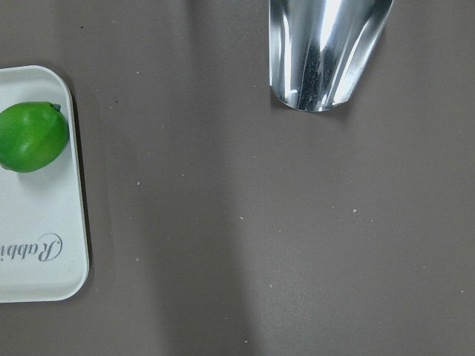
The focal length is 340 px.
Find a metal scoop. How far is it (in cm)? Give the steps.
Position in the image: (327, 53)
Edges: (269, 56), (370, 56)
Size in pixels = 370 - 269 = 101 px
Real size ≈ 8.3 cm
Distance from the camera = focal length * real size / size in pixels = 340 * 8.3 / 101 = 27.9 cm
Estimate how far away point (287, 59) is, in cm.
29.0
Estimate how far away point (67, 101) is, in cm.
31.6
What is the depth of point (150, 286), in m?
0.337
